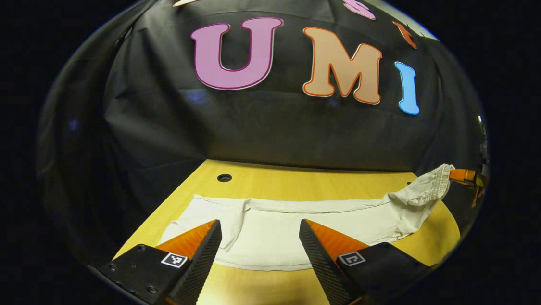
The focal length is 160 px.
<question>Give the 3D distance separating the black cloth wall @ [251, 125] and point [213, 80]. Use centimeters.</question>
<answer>approximately 22.7 cm</answer>
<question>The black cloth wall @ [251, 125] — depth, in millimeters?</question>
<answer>approximately 529 mm</answer>
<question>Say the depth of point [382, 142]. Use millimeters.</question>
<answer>approximately 516 mm</answer>
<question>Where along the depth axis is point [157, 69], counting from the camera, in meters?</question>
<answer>approximately 0.389 m</answer>
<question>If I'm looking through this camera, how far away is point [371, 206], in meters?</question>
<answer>approximately 0.380 m</answer>
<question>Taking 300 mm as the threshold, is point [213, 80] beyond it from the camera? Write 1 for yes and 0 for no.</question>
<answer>1</answer>
